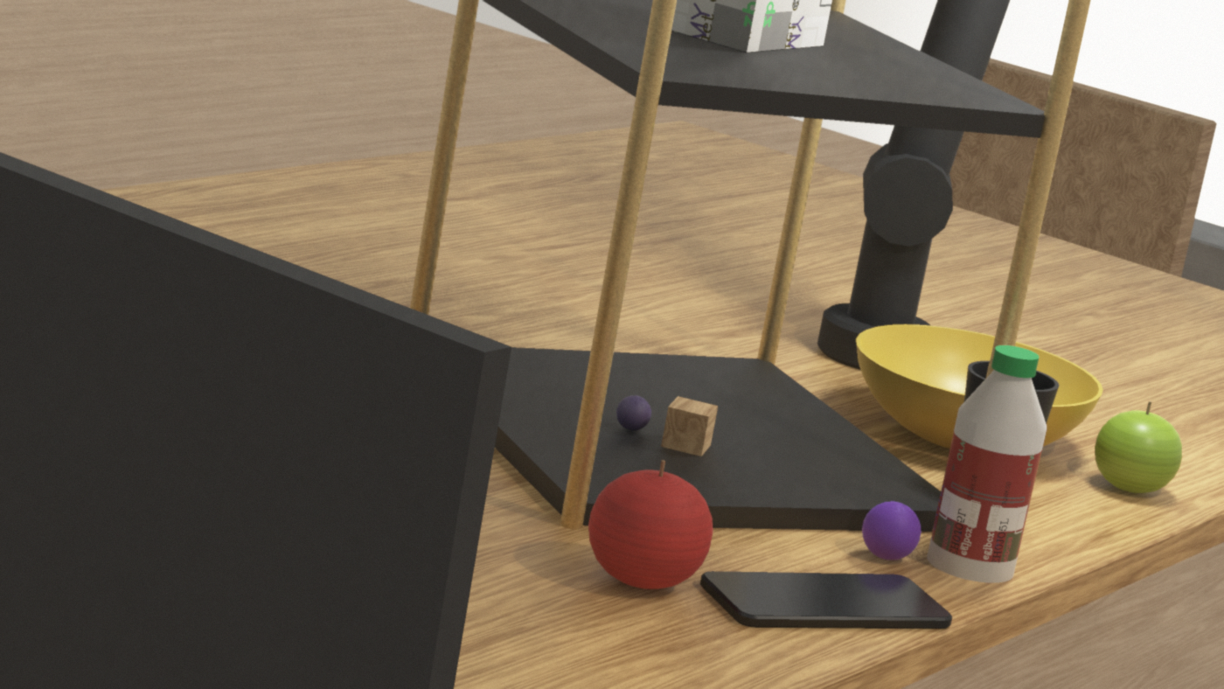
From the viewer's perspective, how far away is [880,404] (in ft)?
7.29

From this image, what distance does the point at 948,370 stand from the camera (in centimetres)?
231.9

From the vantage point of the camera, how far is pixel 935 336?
2321 mm

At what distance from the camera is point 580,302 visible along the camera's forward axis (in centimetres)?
243.7

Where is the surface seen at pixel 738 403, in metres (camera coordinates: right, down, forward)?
(0.096, 0.045, 2.175)

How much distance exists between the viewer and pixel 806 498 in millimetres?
1983

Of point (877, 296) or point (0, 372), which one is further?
point (877, 296)

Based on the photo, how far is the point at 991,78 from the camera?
4.69 m

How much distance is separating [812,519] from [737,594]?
0.592 ft

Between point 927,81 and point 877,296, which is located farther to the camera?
point 877,296

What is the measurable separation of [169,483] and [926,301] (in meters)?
1.33

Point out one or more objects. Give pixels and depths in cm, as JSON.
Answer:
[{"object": "ball", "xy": [891, 531], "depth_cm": 191.7}, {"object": "bottle", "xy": [991, 473], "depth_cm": 190.7}]

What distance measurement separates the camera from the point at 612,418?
6.838 ft

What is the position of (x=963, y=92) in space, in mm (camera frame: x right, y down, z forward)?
(243, -174, 1968)

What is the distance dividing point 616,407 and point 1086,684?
6.186 feet

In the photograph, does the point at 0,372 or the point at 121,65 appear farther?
the point at 121,65

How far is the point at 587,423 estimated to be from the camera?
6.132 ft

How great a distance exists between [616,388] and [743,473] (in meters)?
0.18
